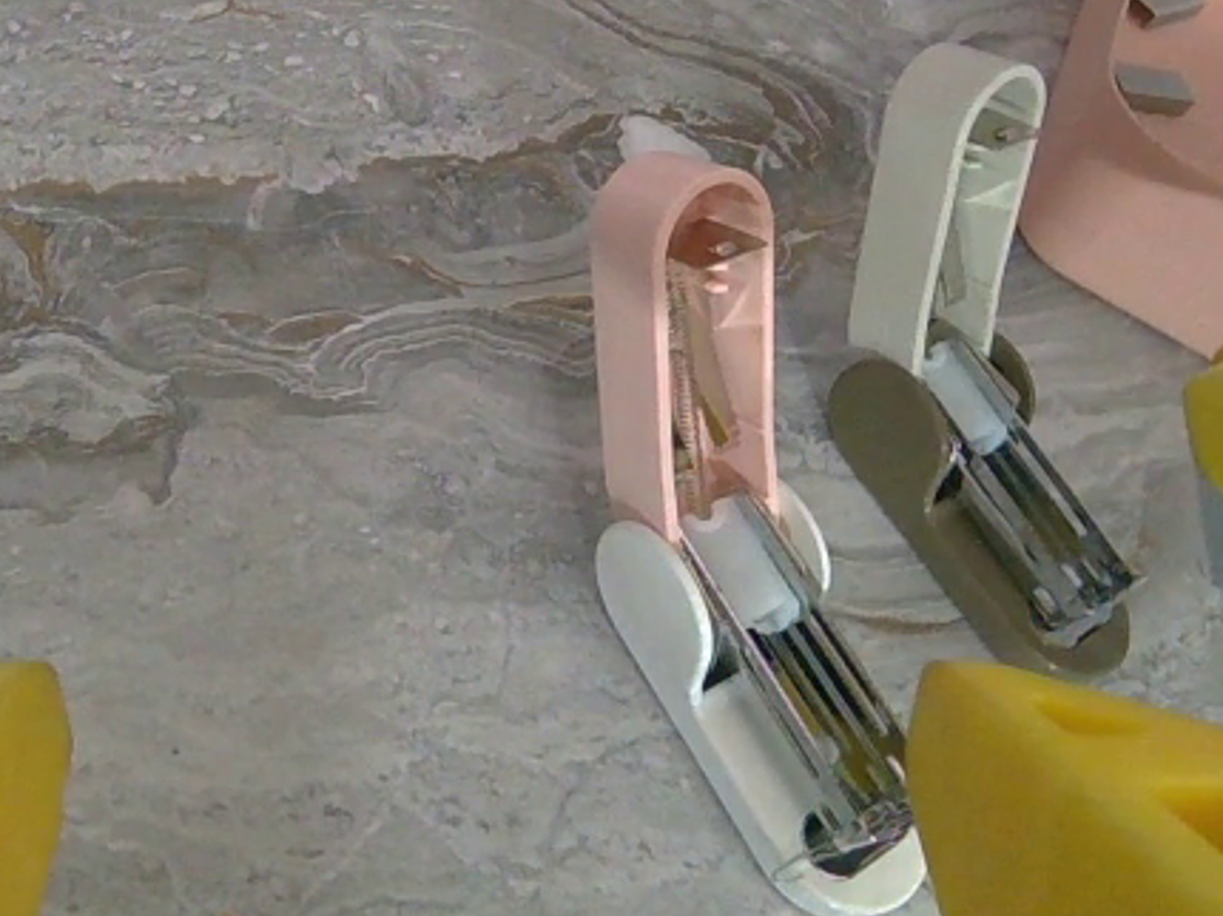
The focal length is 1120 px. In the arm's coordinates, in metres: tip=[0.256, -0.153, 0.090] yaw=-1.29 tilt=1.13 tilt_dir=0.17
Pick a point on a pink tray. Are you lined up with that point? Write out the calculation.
Pink tray: pixel (1213, 217)
Going straight down, the gripper lands at: (364, 900)
Gap right in the image: about 0.160 m
Gap up in the image: about 0.125 m
Image right, in the arm's axes = (cos(yaw), sin(yaw)) = (cos(-1.29), sin(-1.29)) = (0.277, -0.961)
Image up, in the arm's axes = (-sin(yaw), cos(yaw)) = (0.961, 0.277)
Move = gap right * image right + gap up * image up = 0.160 * (0.277, -0.961) + 0.125 * (0.961, 0.277) = (0.164, -0.119) m
Target = tip + move = (0.256, -0.153) + (0.164, -0.119) = (0.420, -0.272) m
Distance to move = sqrt(0.164^2 + (-0.119)^2) = 0.203 m
Lined up (within 0.02 m)? 0.203 >= 0.02, so no
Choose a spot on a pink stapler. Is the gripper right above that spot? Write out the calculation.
Pink stapler: pixel (715, 561)
Going straight down, the gripper lands at: (364, 900)
Gap right in the image: about 0.049 m
Gap up in the image: about 0.046 m
Image right, in the arm's axes = (cos(yaw), sin(yaw)) = (cos(-1.29), sin(-1.29)) = (0.277, -0.961)
Image up, in the arm's axes = (-sin(yaw), cos(yaw)) = (0.961, 0.277)
Move = gap right * image right + gap up * image up = 0.049 * (0.277, -0.961) + 0.046 * (0.961, 0.277) = (0.058, -0.034) m
Target = tip + move = (0.256, -0.153) + (0.058, -0.034) = (0.314, -0.187) m
Distance to move = sqrt(0.058^2 + (-0.034)^2) = 0.067 m
Lined up (within 0.02 m)? 0.067 >= 0.02, so no
